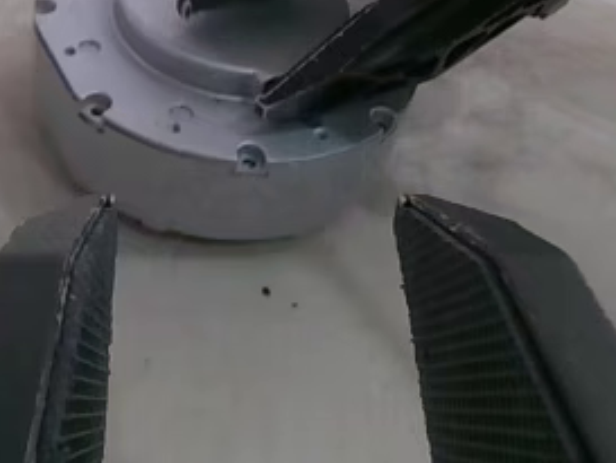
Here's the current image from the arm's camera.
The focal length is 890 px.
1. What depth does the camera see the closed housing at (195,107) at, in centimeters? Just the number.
18.8
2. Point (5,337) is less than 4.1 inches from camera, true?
yes
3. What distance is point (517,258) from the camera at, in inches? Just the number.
3.2
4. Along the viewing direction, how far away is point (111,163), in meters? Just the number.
0.187
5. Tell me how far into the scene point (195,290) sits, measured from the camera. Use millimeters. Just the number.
190
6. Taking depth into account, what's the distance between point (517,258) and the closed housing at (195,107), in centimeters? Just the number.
11.8
